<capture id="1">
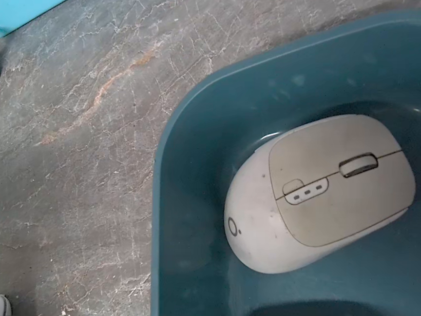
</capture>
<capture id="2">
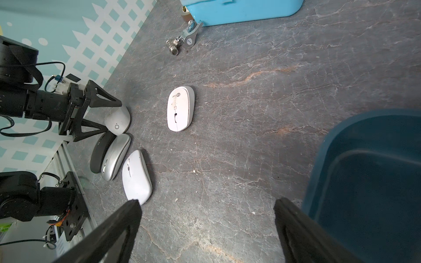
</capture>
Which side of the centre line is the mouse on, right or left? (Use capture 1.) right
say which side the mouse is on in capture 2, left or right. left
